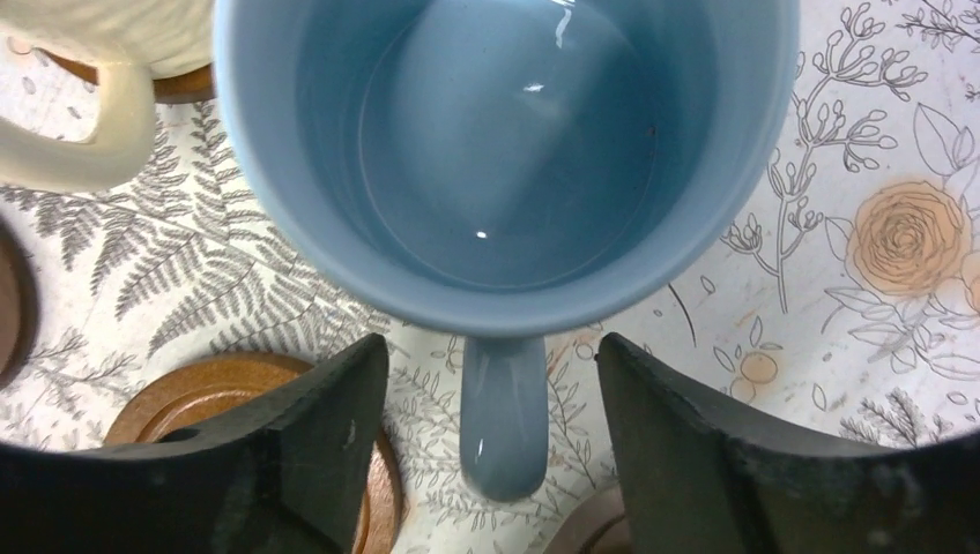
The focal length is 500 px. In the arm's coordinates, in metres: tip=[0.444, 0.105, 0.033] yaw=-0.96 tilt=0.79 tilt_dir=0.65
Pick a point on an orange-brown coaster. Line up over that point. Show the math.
Orange-brown coaster: pixel (215, 383)
Where the gripper would land: (492, 344)
Gap right in the image ≈ -0.097 m
Gap up in the image ≈ -0.017 m
Image right, in the arm's axes = (cos(yaw), sin(yaw)) = (cos(-0.96), sin(-0.96)) = (0.574, -0.819)
Image up, in the arm's axes = (-sin(yaw), cos(yaw)) = (0.819, 0.574)
Move = gap right × image right + gap up × image up = -0.097 × (0.574, -0.819) + (-0.017) × (0.819, 0.574) = (-0.070, 0.070) m
New position = tip + move = (0.444, 0.105) + (-0.070, 0.070) = (0.374, 0.175) m
Length of the move = √((-0.070)² + 0.070²) = 0.099 m
Lined up before the move (within 0.02 m)? 0.099 ≥ 0.02, so no
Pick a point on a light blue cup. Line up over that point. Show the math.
Light blue cup: pixel (502, 150)
Where the gripper would land: (492, 344)
Gap right in the image ≈ 0.004 m
Gap up in the image ≈ 0.055 m
Image right, in the arm's axes = (cos(yaw), sin(yaw)) = (cos(-0.96), sin(-0.96)) = (0.574, -0.819)
Image up, in the arm's axes = (-sin(yaw), cos(yaw)) = (0.819, 0.574)
Move = gap right × image right + gap up × image up = 0.004 × (0.574, -0.819) + 0.055 × (0.819, 0.574) = (0.047, 0.028) m
New position = tip + move = (0.444, 0.105) + (0.047, 0.028) = (0.491, 0.133) m
Length of the move = √(0.047² + 0.028²) = 0.055 m
Lined up before the move (within 0.02 m)? 0.055 ≥ 0.02, so no
